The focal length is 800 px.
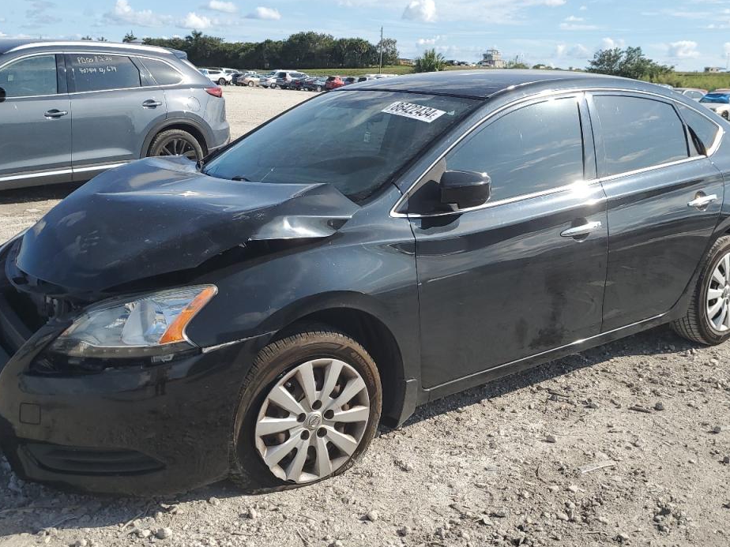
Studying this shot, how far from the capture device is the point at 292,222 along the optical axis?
3224mm

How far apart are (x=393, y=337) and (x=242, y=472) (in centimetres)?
83

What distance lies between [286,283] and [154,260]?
19.8 inches

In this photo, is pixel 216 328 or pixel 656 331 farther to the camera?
pixel 656 331

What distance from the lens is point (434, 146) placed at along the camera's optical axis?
367 cm

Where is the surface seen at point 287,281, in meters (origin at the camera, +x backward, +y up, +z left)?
(-3.11, -0.03, 0.30)

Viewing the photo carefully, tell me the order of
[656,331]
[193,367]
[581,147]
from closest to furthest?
[193,367] → [581,147] → [656,331]

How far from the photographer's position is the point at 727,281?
16.2ft

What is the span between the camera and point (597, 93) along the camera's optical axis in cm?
433

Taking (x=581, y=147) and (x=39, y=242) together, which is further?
(x=581, y=147)

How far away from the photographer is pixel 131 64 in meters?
9.25

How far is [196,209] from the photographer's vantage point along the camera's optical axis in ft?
11.0

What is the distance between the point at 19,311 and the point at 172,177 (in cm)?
104

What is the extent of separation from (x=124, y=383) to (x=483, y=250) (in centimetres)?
167

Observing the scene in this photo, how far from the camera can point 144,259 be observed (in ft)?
10.1

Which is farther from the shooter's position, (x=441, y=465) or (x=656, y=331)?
(x=656, y=331)

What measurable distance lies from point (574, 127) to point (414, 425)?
174 cm

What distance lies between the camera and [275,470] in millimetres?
3220

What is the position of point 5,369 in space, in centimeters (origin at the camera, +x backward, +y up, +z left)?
(-298, -35, 132)

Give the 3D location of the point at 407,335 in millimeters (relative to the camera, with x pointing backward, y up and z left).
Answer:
(-3454, -269, -182)

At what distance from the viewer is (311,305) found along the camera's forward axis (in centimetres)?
314

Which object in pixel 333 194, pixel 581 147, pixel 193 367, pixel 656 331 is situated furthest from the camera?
pixel 656 331

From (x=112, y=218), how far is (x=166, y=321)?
2.30ft
